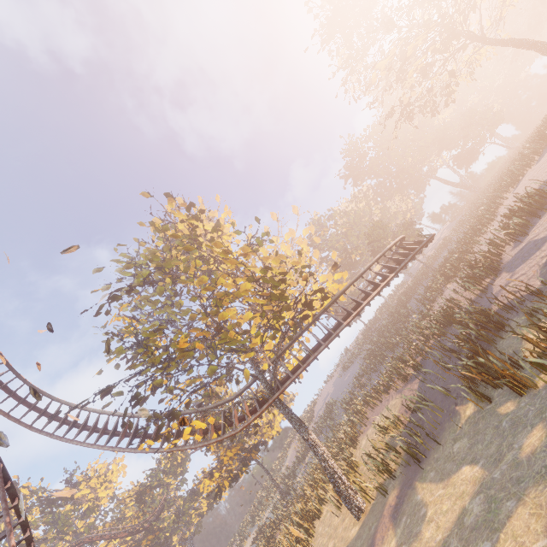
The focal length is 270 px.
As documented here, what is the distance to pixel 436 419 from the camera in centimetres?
1163

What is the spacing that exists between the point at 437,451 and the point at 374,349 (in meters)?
30.6

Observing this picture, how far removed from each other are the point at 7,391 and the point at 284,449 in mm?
52011

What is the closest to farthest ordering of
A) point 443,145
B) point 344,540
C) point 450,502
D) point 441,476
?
point 450,502 < point 441,476 < point 344,540 < point 443,145

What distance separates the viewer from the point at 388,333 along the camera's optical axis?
117ft

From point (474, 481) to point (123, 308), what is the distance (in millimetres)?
16751

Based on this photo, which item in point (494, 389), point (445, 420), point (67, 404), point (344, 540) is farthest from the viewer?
point (67, 404)

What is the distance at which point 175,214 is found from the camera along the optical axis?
18797 mm

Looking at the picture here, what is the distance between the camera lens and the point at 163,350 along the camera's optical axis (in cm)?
2081

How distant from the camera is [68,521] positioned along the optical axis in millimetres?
49719

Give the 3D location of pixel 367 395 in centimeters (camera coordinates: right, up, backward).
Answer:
(866, -1117, -2508)

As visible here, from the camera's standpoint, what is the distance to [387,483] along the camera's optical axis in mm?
12141

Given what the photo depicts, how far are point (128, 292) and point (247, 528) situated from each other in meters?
50.2

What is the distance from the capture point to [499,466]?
6.53 meters

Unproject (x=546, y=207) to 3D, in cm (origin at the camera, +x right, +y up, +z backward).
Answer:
(1476, 358, -1478)

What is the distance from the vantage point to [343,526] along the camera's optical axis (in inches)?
541

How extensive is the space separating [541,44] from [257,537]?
195ft

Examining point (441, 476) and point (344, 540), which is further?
point (344, 540)

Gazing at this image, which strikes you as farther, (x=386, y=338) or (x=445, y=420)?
(x=386, y=338)

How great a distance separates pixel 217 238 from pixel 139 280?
5.98 m

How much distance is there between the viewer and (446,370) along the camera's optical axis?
13.5 meters

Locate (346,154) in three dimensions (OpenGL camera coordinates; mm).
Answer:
(19354, 31578, -72438)

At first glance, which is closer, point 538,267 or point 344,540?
point 538,267
